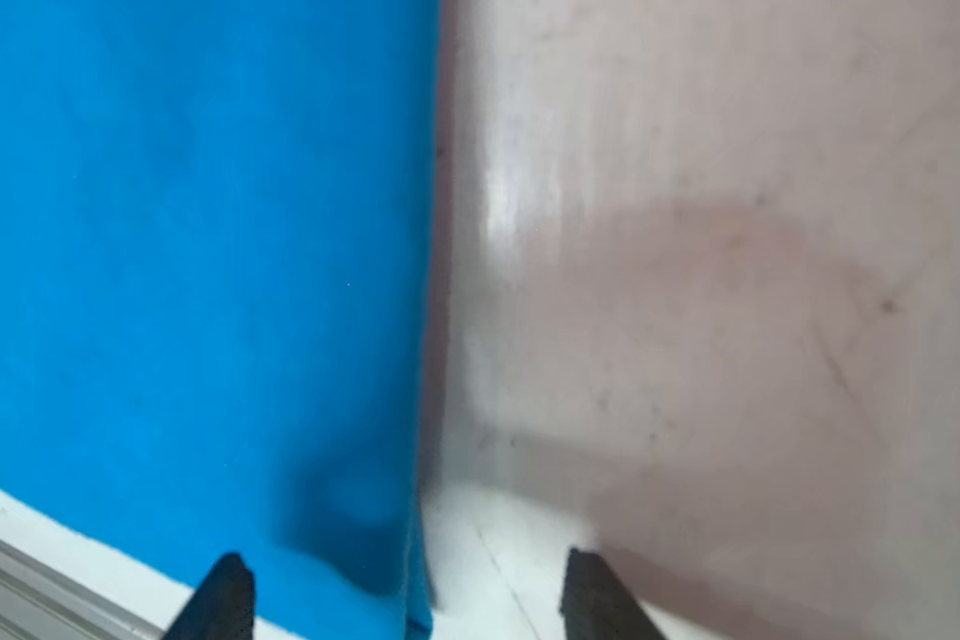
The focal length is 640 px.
How far left or right of the fingertips is the blue t-shirt located at (x=21, y=54)? Answer in cm. Answer: Around 5.2 cm left.
camera image wise should i go up or down to be aiming at the blue t-shirt located at (x=21, y=54) Answer: Up, in the image.
In the approach direction, what's the distance between the fingertips and the blue t-shirt located at (x=21, y=54)? Answer in cm. Answer: About 3.0 cm.
